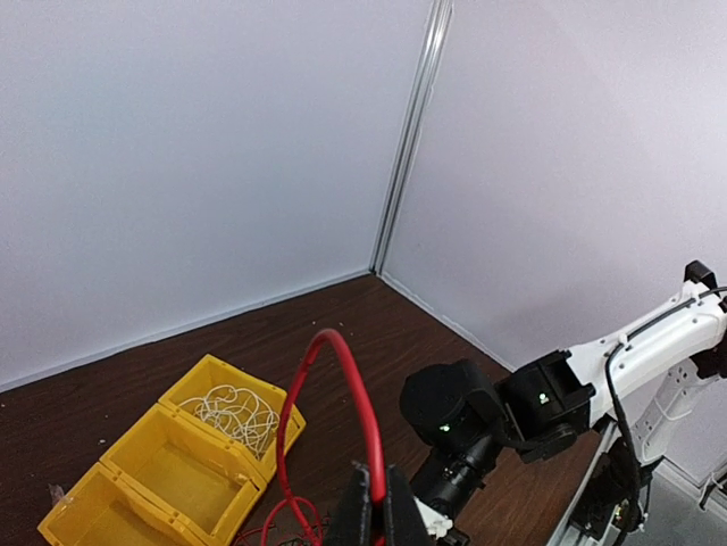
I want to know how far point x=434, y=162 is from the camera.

Roughly 0.878 meters.

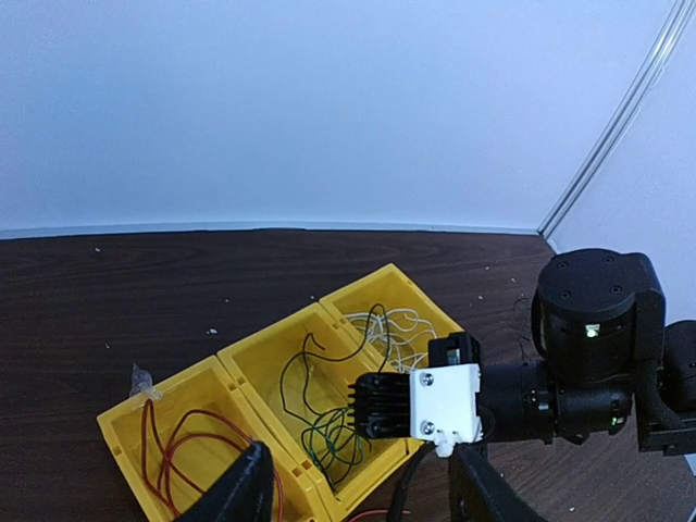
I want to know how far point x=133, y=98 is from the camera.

Roughly 0.357 meters.

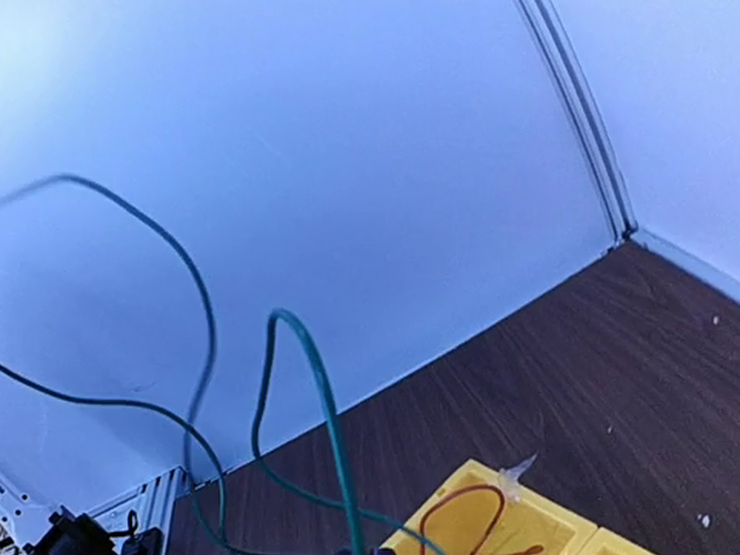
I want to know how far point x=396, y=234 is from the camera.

Roughly 0.625 meters.

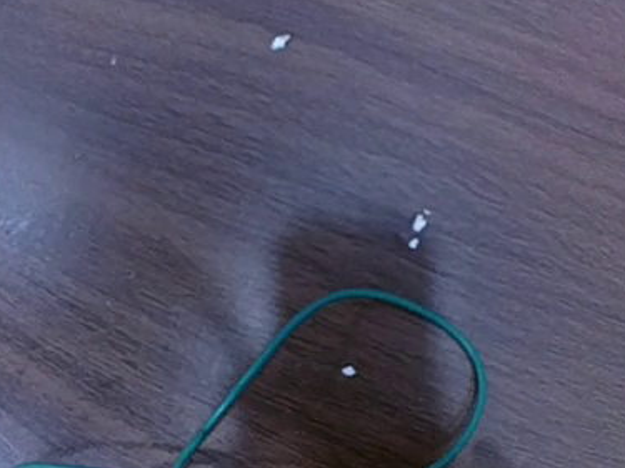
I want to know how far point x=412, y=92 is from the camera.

Roughly 0.136 meters.

